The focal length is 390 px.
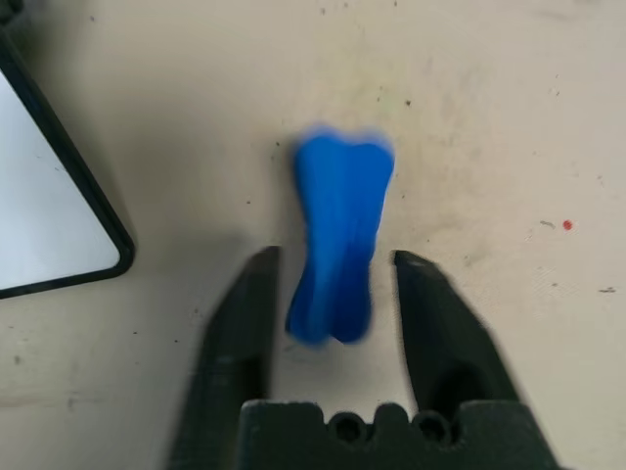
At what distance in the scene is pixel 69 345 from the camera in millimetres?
162

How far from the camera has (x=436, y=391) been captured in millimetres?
85

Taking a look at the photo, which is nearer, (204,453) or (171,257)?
(204,453)

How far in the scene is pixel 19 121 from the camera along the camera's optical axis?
118 millimetres

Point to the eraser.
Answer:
[337, 241]

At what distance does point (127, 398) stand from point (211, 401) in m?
0.112

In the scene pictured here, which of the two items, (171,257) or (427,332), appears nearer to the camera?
(427,332)

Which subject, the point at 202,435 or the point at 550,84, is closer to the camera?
the point at 202,435

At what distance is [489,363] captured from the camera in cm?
7.8

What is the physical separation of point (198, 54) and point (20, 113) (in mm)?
62

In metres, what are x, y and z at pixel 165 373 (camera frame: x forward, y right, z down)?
(0.155, -0.057, 0.056)

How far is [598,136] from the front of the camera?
135 millimetres

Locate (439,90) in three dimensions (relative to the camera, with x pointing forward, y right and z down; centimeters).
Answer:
(14.1, 4.9, -5.3)

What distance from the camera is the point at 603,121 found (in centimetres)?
13.5

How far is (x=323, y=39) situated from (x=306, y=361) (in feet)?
0.403

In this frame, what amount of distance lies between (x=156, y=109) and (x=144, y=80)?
0.011m

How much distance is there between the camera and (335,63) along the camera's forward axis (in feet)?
0.466

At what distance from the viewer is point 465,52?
140 millimetres
